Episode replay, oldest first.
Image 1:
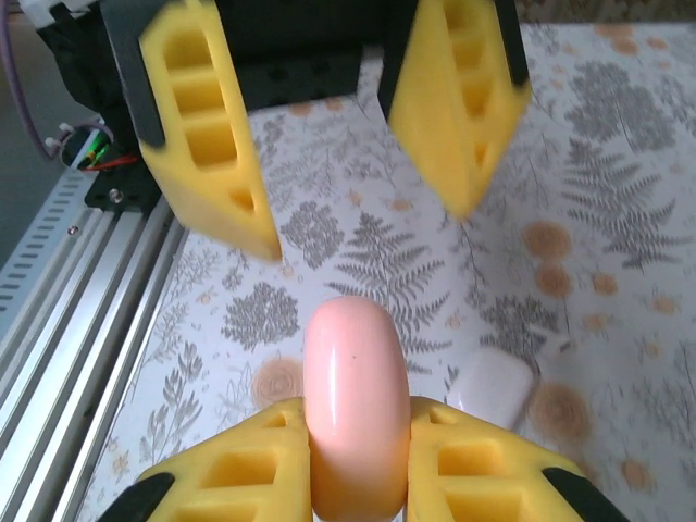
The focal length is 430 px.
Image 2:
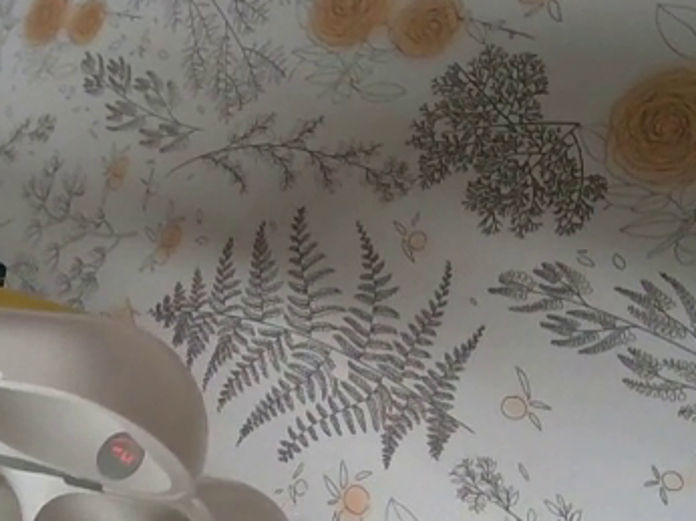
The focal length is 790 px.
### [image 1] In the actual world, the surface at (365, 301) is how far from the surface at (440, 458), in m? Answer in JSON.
{"value_m": 0.036}

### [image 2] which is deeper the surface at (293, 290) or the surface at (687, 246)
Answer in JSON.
{"value": "surface at (293, 290)"}

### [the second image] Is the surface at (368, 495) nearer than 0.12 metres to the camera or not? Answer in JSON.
{"value": false}

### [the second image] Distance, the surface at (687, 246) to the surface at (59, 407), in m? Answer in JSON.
{"value_m": 0.226}

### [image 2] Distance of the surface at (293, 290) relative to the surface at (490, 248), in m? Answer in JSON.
{"value_m": 0.083}

